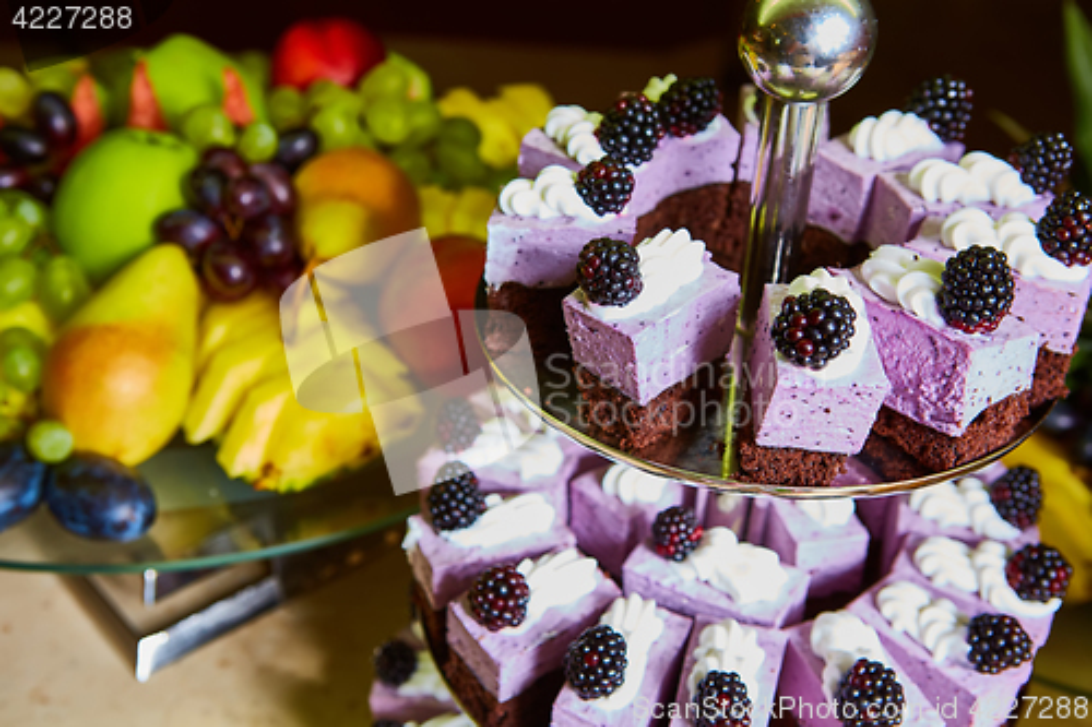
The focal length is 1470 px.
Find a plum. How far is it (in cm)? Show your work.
Pixel: (99, 498)
Edge pixels: (49, 479), (153, 518)
Span in pixels = √((153 - 49)² + (518 - 479)²) = 111 px
Actual span ≈ 4.7 cm
Depth = focal length × actual span / span in pixels = 1470 × 4.7 / 111 = 62.2 cm
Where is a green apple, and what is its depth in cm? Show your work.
Pixel: (119, 197)
Edge pixels: (73, 256), (169, 134)
Span in pixels = √((169 - 73)² + (256 - 134)²) = 155 px
Actual span ≈ 7.0 cm
Depth = focal length × actual span / span in pixels = 1470 × 7.0 / 155 = 66.4 cm
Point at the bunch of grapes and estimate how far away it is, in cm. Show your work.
Pixel: (236, 225)
Edge pixels: (212, 147), (254, 289)
Span in pixels = √((254 - 212)² + (289 - 147)²) = 148 px
Actual span ≈ 6.6 cm
Depth = focal length × actual span / span in pixels = 1470 × 6.6 / 148 = 65.6 cm
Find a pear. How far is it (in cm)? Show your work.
Pixel: (127, 359)
Edge pixels: (92, 450), (171, 245)
Span in pixels = √((171 - 92)² + (450 - 245)²) = 220 px
Actual span ≈ 9.3 cm
Depth = focal length × actual span / span in pixels = 1470 × 9.3 / 220 = 62.1 cm
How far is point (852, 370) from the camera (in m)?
0.480
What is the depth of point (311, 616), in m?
0.692
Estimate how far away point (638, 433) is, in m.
0.505
